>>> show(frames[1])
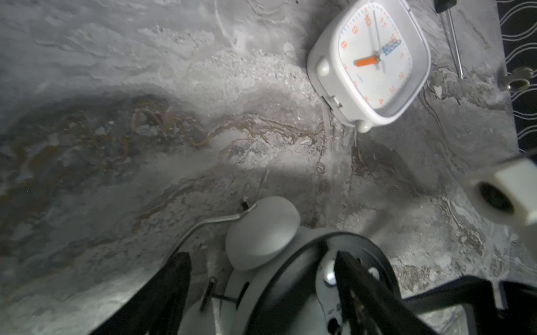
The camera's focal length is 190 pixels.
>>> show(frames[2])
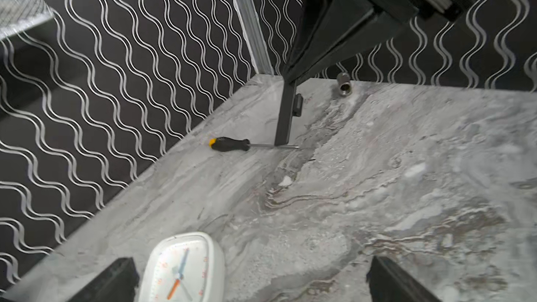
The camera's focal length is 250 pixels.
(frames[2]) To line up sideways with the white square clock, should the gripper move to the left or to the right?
left
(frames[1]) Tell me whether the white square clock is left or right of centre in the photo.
right
